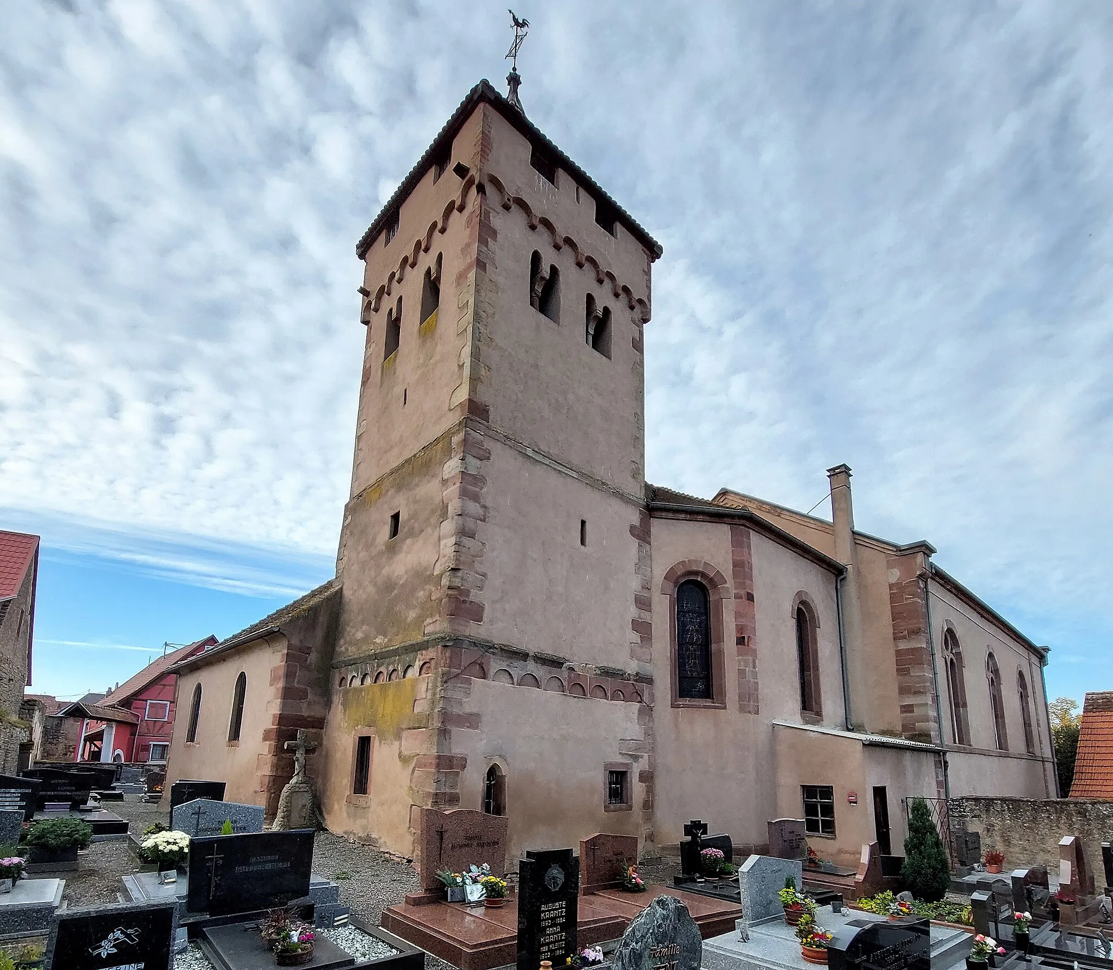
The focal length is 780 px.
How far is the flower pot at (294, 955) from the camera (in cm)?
729.7
